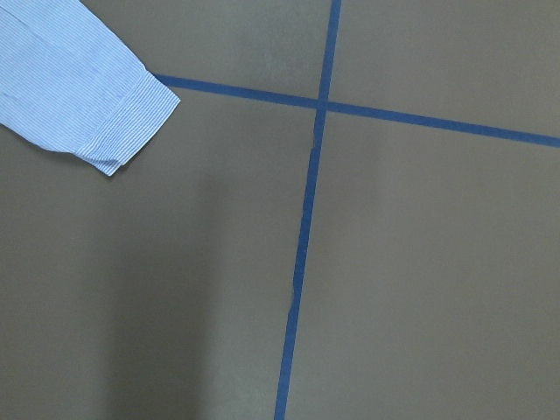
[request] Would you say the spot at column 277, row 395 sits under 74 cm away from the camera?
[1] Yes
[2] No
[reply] 1
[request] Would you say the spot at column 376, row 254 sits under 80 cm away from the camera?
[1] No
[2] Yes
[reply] 2
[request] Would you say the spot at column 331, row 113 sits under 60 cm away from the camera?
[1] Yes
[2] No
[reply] 1
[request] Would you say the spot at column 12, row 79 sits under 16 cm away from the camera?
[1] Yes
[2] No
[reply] 2
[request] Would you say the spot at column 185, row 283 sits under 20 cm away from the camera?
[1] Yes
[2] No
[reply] 2
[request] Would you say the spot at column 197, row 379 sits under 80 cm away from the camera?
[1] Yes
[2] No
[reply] 1
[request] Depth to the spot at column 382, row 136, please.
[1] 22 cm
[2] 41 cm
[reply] 2
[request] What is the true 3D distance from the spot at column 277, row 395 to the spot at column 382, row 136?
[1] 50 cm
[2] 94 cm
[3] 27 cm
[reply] 3
